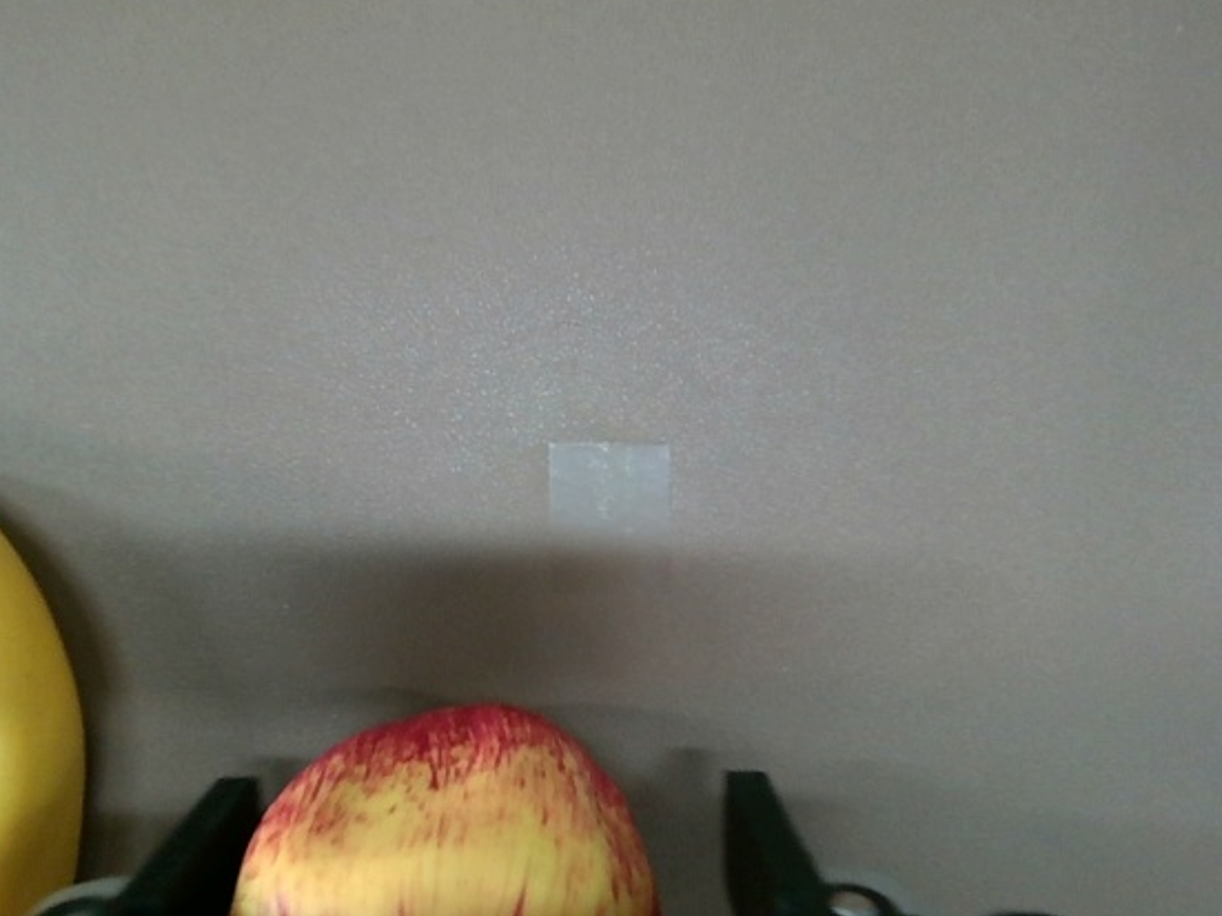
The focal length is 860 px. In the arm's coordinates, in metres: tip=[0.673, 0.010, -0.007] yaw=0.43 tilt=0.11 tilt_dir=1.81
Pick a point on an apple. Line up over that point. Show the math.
Apple: pixel (457, 852)
Where the gripper would land: (496, 800)
Offset right in the picture ≈ -0.002 m
Offset up in the picture ≈ 0.010 m, ignoring height (the point only appears below the landing spot because of the viewpoint)
Picture right, in the arm's axes = (cos(yaw), sin(yaw)) = (cos(0.43), sin(0.43)) = (0.909, 0.417)
Picture up, in the arm's axes = (-sin(yaw), cos(yaw)) = (-0.417, 0.909)
Move = offset right * picture right + offset up * picture up = -0.002 * (0.909, 0.417) + 0.010 * (-0.417, 0.909) = (-0.006, 0.008) m
New position = tip + move = (0.673, 0.010) + (-0.006, 0.008) = (0.667, 0.018) m
Length of the move = sqrt((-0.006)^2 + 0.008^2) = 0.010 m
Already lined up (within 0.02 m)? 0.010 < 0.02, so yes
